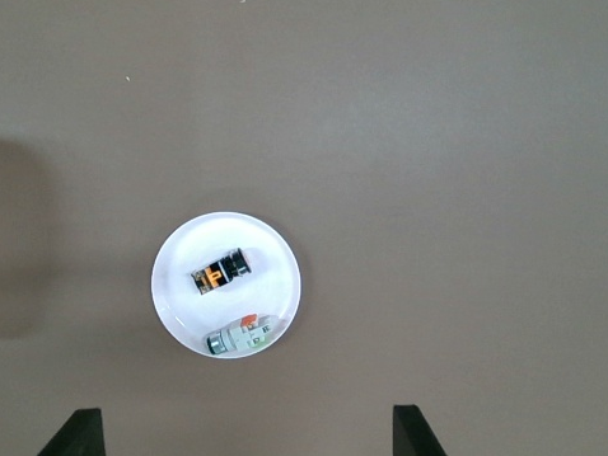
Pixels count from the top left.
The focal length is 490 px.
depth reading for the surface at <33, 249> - 60.7 cm
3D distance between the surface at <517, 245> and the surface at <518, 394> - 19.4 cm
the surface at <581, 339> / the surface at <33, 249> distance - 70.7 cm
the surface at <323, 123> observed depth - 60.4 cm
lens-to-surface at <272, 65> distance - 59.6 cm
